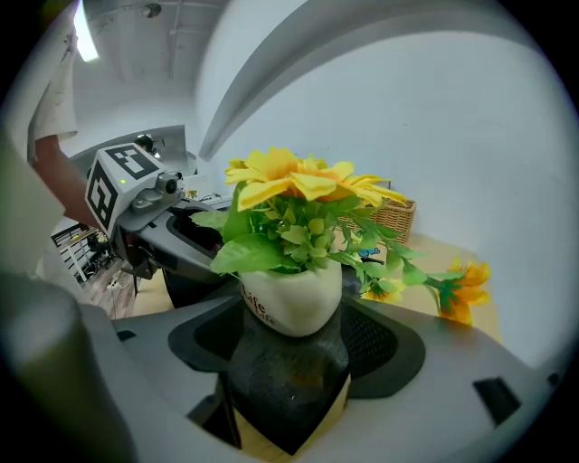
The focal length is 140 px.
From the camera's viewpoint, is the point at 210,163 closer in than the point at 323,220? no
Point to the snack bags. I can't tell, because I don't see any snack bags.
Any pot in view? yes
